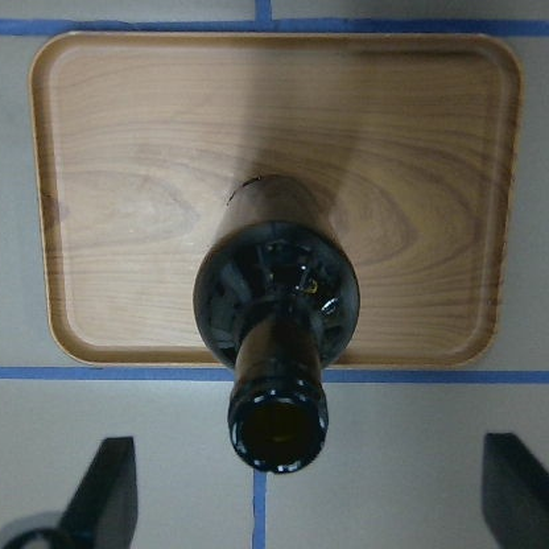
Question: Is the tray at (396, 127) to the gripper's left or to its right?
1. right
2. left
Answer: 1

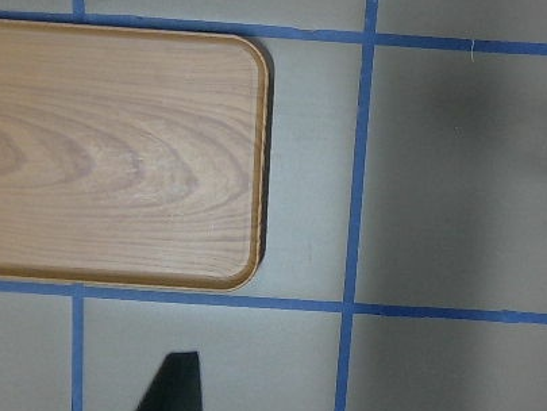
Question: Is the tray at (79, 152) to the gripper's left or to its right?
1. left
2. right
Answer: 1

